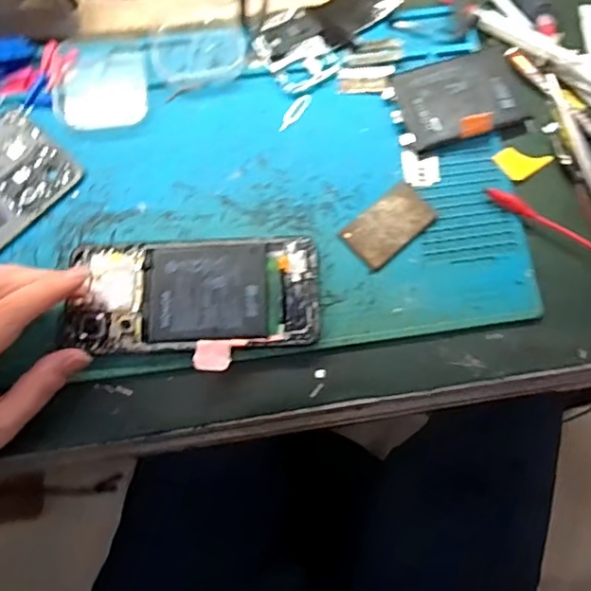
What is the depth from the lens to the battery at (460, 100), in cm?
42.7
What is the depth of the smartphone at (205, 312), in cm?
37.9
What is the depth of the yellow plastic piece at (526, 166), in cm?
42.1
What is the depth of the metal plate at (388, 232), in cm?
40.2
